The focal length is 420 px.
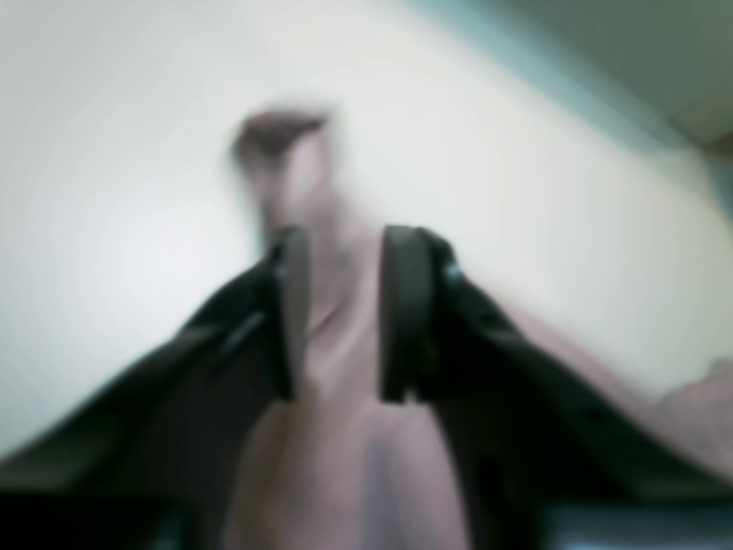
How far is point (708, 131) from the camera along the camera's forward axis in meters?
0.586

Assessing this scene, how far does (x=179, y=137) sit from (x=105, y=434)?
207 millimetres

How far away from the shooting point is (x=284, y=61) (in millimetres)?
274

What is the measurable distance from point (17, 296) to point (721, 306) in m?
0.638

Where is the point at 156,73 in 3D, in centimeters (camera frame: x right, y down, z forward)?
(-11.8, -11.3, 22.8)

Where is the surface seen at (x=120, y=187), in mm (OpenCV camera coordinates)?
(-121, -43, 198)

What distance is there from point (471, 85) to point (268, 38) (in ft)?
0.611

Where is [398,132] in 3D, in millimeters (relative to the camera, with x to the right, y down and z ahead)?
(23, -105, 308)

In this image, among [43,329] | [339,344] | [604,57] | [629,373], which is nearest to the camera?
[43,329]

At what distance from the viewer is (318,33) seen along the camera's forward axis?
29.7 cm

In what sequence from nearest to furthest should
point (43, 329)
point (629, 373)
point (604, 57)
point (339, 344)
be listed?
point (43, 329) < point (339, 344) < point (629, 373) < point (604, 57)

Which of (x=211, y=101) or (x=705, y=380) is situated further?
(x=705, y=380)

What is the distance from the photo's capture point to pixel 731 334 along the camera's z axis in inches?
18.65

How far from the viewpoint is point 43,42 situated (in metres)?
0.203

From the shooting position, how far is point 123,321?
0.581 feet

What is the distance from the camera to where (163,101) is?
0.738ft

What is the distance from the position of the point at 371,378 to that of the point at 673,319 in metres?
0.361

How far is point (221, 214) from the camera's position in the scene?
220 mm

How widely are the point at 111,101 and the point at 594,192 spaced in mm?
422

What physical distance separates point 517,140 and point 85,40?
33.2 centimetres

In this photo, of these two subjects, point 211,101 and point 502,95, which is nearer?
point 211,101

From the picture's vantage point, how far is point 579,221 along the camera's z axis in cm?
39.5

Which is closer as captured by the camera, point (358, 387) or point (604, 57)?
point (358, 387)
